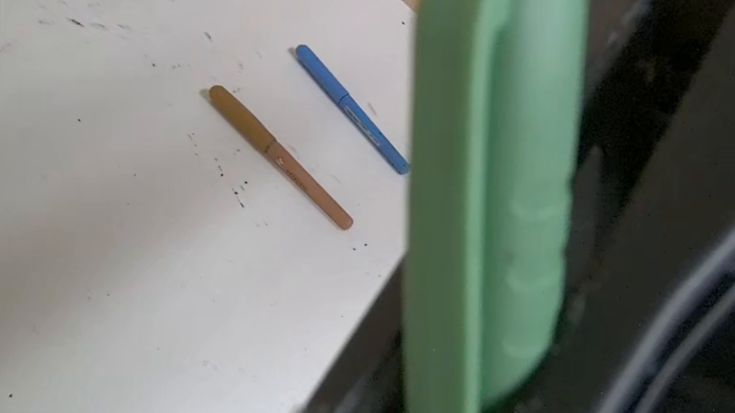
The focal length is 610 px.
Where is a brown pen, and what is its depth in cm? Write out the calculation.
Pixel: (221, 97)
Endpoints: (210, 87), (350, 227)
Apparent size = sqrt((350 - 210)^2 + (227 - 87)^2) = 198 px
Actual size ≈ 14.3 cm
Depth = focal length * actual size / apparent size = 610 * 14.3 / 198 = 44.1 cm
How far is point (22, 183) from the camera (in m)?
0.353
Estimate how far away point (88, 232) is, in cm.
35.7
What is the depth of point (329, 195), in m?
0.459
